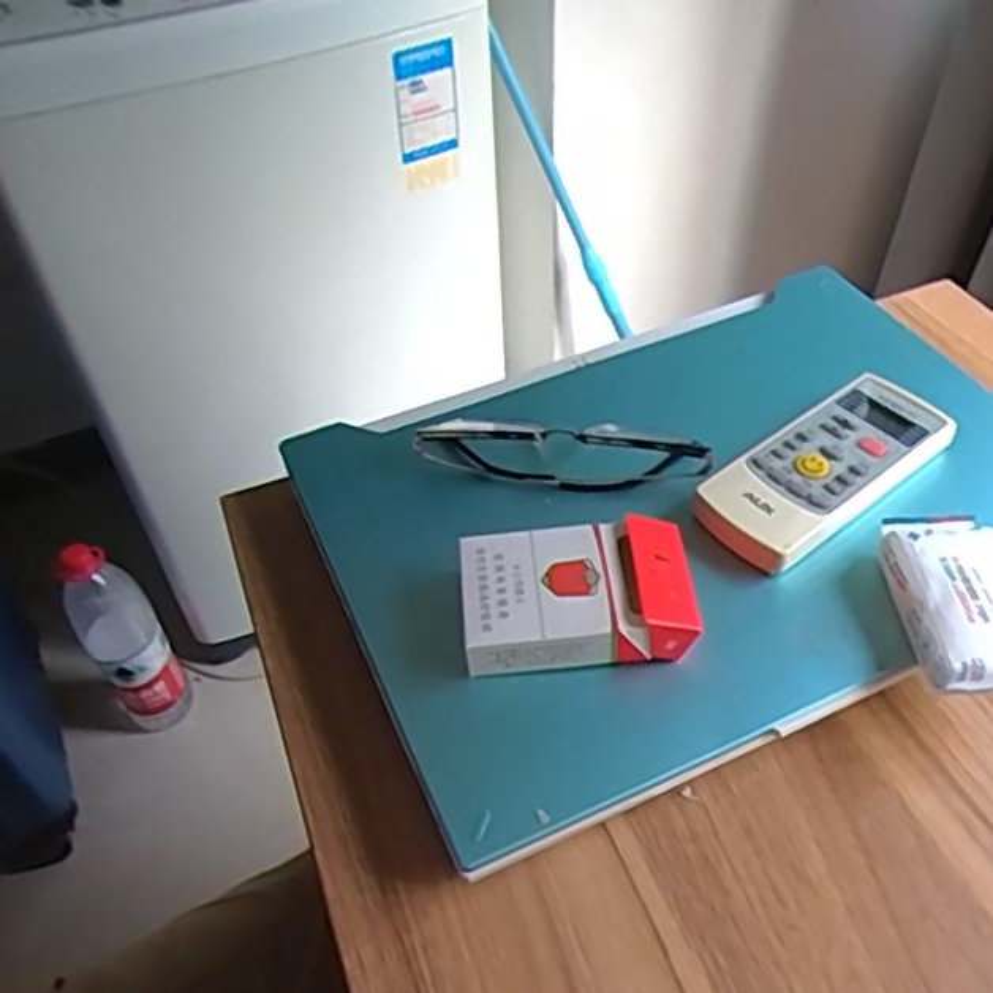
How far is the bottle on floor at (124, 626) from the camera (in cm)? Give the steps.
Edges: (74, 543), (167, 728)
Physical size across the line of sight ≈ 26.2 cm
Size in the image = sqrt((167 - 74)^2 + (728 - 543)^2) = 207 px
Focal length ≈ 940 px
Distance = focal length * physical size / size in the image = 940 * 26.2 / 207 = 119.0 cm
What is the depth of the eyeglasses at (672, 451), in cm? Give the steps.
Edges: (417, 451), (712, 462)
Physical size across the line of sight ≈ 14.7 cm
Size in the image = sqrt((712 - 417)^2 + (462 - 451)^2) = 295 px
Distance = focal length * physical size / size in the image = 940 * 14.7 / 295 = 46.8 cm
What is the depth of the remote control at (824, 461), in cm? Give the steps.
Edges: (720, 543), (921, 398)
Physical size across the line of sight ≈ 11.9 cm
Size in the image = sqrt((921 - 720)^2 + (543 - 398)^2) = 248 px
Distance = focal length * physical size / size in the image = 940 * 11.9 / 248 = 45.1 cm
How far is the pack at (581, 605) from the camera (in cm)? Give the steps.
Edges: (461, 605), (693, 587)
Physical size across the line of sight ≈ 10.0 cm
Size in the image = sqrt((693 - 461)^2 + (605 - 587)^2) = 233 px
Distance = focal length * physical size / size in the image = 940 * 10.0 / 233 = 40.3 cm
